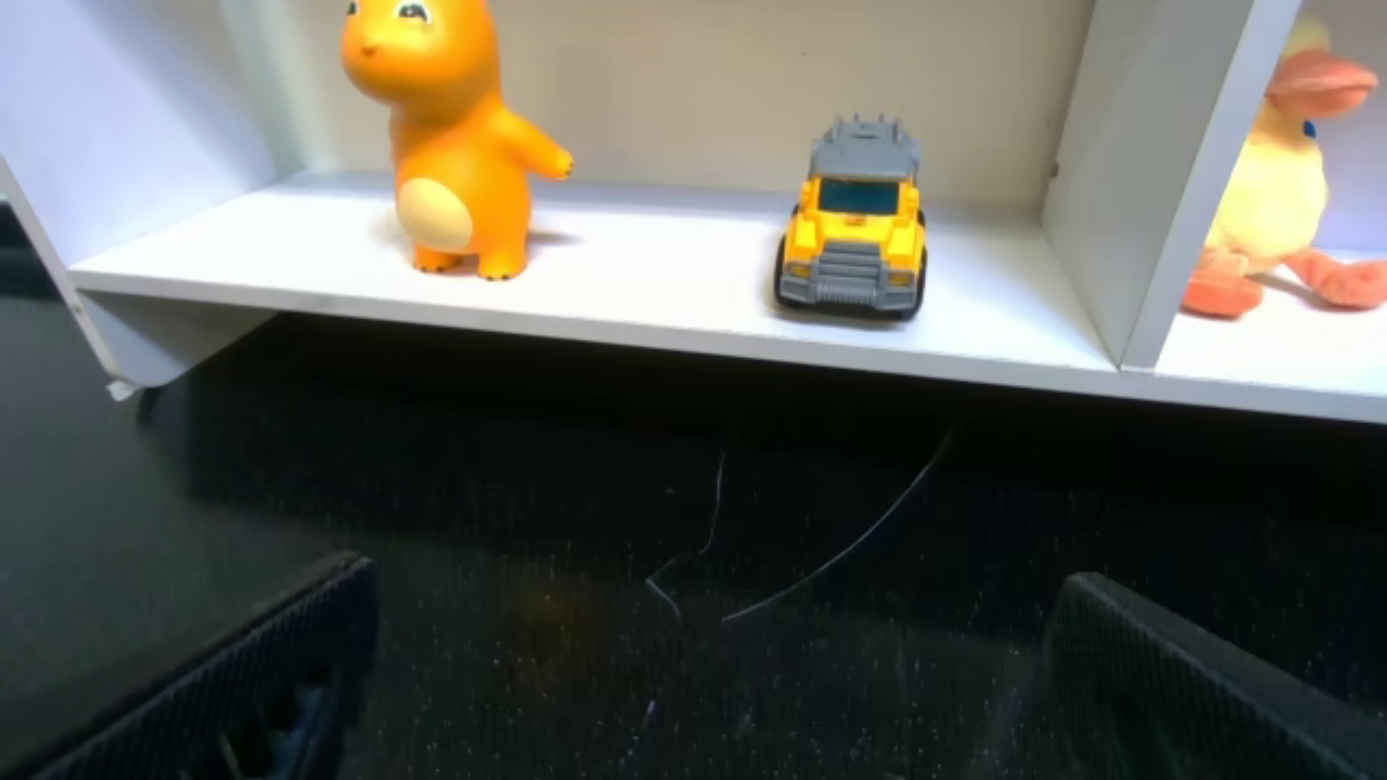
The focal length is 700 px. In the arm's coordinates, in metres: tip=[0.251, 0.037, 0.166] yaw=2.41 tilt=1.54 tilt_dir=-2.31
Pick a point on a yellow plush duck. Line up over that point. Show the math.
Yellow plush duck: pixel (1290, 185)
Going straight down, the gripper lands: below the image
Offset right in the image ≈ 0.246 m
Offset up in the image ≈ 0.251 m
Image right, in the arm's axes = (cos(yaw), sin(yaw)) = (cos(2.41), sin(2.41)) = (-0.744, 0.668)
Image up, in the arm's axes = (-sin(yaw), cos(yaw)) = (-0.668, -0.744)
Move = offset right · image right + offset up · image up = 0.246 · (-0.744, 0.668) + 0.251 · (-0.668, -0.744) = (-0.351, -0.022) m
Target = tip + move = (0.251, 0.037) + (-0.351, -0.022) = (-0.100, 0.015) m
Length of the move = √((-0.351)² + (-0.022)²) = 0.352 m
Lined up already (within 0.02 m)? 0.352 ≥ 0.02, so no
